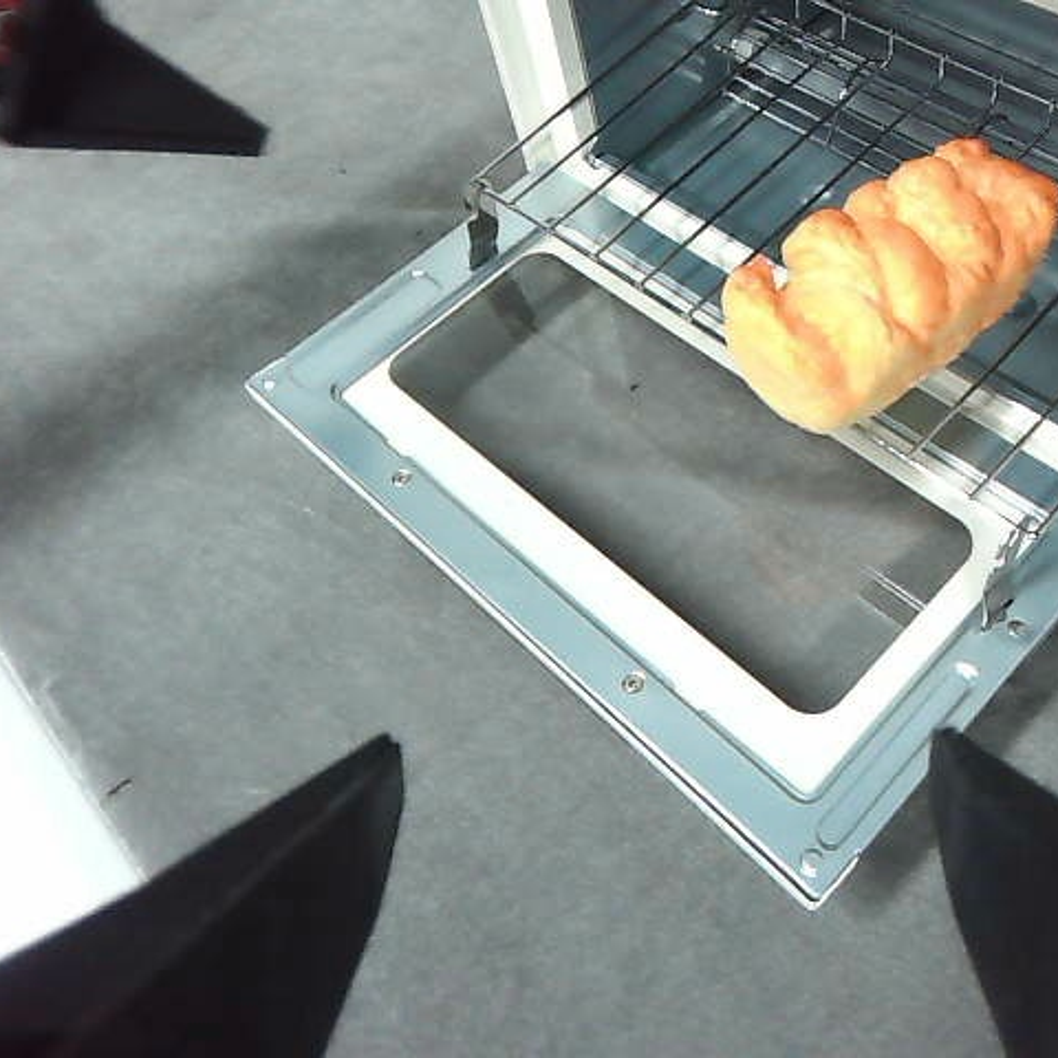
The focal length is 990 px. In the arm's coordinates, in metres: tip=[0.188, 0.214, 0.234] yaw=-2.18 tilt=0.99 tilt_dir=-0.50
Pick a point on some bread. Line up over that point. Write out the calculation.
Bread: at (898, 274)
Where the gripper would land: (772, 1033)
Gap right in the picture ~ 0.055 m
Gap up in the picture ~ 0.177 m
Picture right, in the arm's axes = (cos(yaw), sin(yaw)) = (cos(-2.18), sin(-2.18)) = (-0.572, -0.820)
Picture up, in the arm's axes = (-sin(yaw), cos(yaw)) = (0.820, -0.572)
Move = gap right * picture right + gap up * picture up = 0.055 * (-0.572, -0.820) + 0.177 * (0.820, -0.572) = (0.114, -0.146) m
New position = tip + move = (0.188, 0.214) + (0.114, -0.146) = (0.302, 0.068) m
Distance to move = sqrt(0.114**2 + (-0.146)**2) = 0.185 m
Lined up before moving (within 0.02 m)? 0.185 >= 0.02, so no
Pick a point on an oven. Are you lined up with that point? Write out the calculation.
Oven: at (774, 600)
Where the gripper would land: (772, 1033)
Gap right in the picture ~ 0.010 m
Gap up in the picture ~ 0.143 m
Picture right, in the arm's axes = (cos(yaw), sin(yaw)) = (cos(-2.18), sin(-2.18)) = (-0.572, -0.820)
Picture up, in the arm's axes = (-sin(yaw), cos(yaw)) = (0.820, -0.572)
Move = gap right * picture right + gap up * picture up = 0.010 * (-0.572, -0.820) + 0.143 * (0.820, -0.572) = (0.112, -0.090) m
New position = tip + move = (0.188, 0.214) + (0.112, -0.090) = (0.300, 0.124) m
Distance to move = sqrt(0.112**2 + (-0.090)**2) = 0.144 m
Lined up (within 0.02 m)? 0.144 >= 0.02, so no
